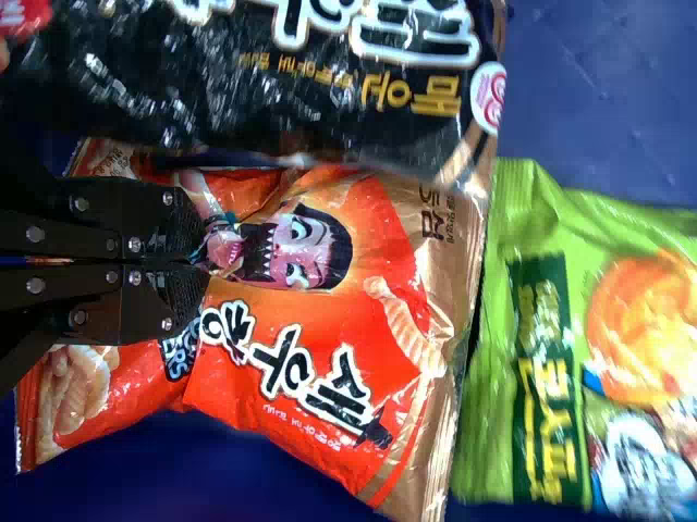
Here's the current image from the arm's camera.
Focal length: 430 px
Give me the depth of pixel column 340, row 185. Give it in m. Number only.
0.161
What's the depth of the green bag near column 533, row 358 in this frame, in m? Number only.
0.197
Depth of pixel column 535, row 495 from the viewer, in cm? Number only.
19.7
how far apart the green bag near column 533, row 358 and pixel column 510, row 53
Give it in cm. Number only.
15.7
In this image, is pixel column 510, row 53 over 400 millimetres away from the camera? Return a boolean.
false
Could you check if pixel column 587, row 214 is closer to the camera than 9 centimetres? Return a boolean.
false
